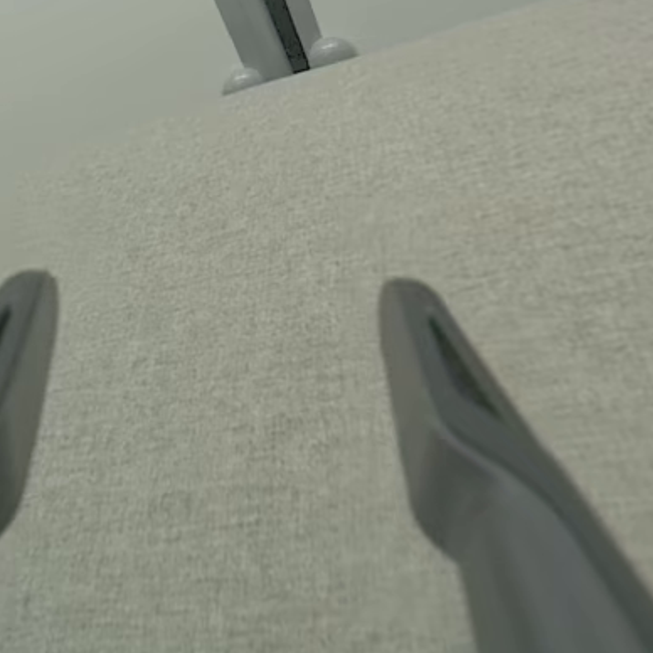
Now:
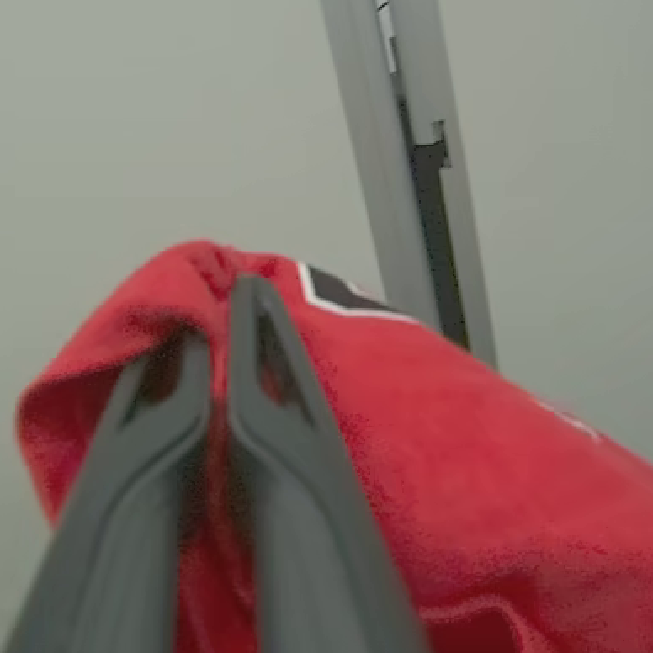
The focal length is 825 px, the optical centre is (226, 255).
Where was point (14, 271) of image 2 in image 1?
out of view
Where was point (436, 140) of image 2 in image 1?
out of view
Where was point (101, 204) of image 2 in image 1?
out of view
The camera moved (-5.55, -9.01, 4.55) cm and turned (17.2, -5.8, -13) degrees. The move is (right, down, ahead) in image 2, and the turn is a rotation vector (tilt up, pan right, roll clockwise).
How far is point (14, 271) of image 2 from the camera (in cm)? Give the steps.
Same point in image 1: out of view, so can't triangulate
Estimated depth ~ 71.1 cm
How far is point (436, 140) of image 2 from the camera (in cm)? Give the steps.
Same point in image 1: out of view, so can't triangulate
Estimated depth ~ 58.5 cm
